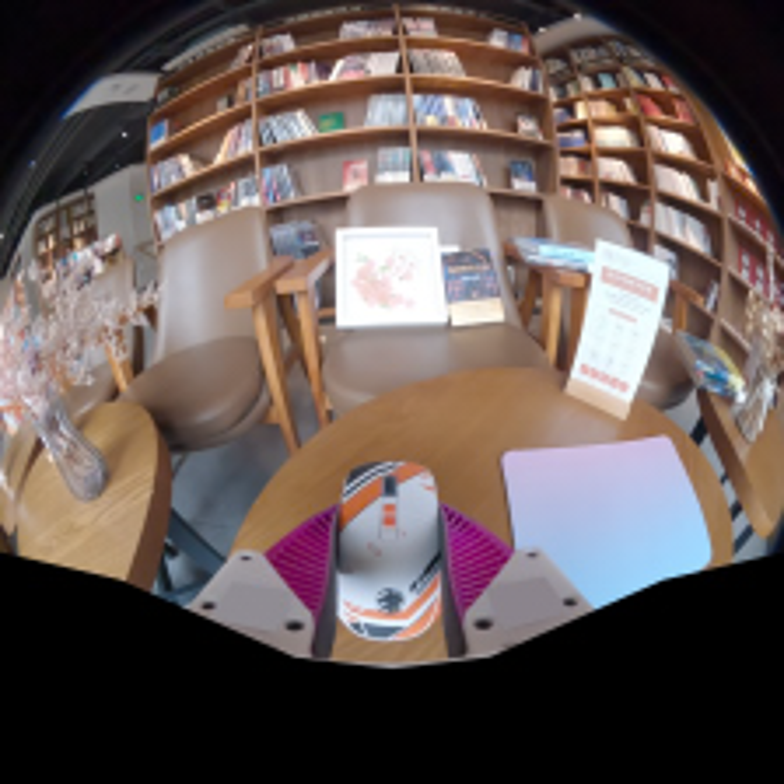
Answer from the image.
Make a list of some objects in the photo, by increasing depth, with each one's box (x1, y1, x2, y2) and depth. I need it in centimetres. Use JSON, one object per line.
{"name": "pastel mouse pad", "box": [336, 462, 441, 640], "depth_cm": 12.5}
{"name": "white sign card", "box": [567, 242, 668, 420], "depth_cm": 26.1}
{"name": "wooden side table", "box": [231, 368, 732, 662], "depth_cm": 34.2}
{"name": "wooden side table", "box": [504, 242, 704, 371], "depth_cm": 63.7}
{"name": "brown leather chair", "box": [280, 182, 550, 424], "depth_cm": 64.0}
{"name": "brown leather chair", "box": [119, 210, 298, 574], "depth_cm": 66.3}
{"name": "white picture frame", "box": [336, 228, 448, 329], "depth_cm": 77.4}
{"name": "dark blue book", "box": [511, 158, 536, 192], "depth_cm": 137.5}

